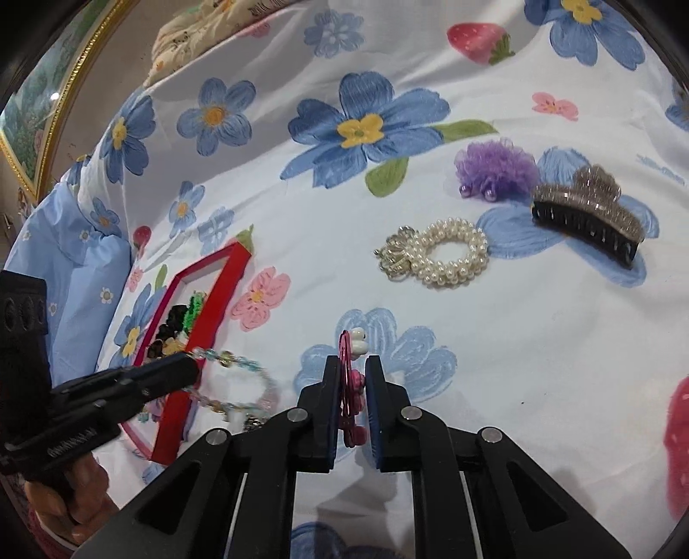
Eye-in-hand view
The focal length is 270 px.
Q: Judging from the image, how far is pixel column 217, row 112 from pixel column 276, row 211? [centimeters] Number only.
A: 28.5
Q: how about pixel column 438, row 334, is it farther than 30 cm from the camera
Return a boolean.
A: false
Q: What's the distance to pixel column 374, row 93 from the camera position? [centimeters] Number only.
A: 35.5
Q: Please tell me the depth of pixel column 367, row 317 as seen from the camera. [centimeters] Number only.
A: 18.8
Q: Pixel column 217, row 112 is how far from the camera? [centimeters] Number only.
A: 37.6
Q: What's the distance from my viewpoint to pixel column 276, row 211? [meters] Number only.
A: 0.350
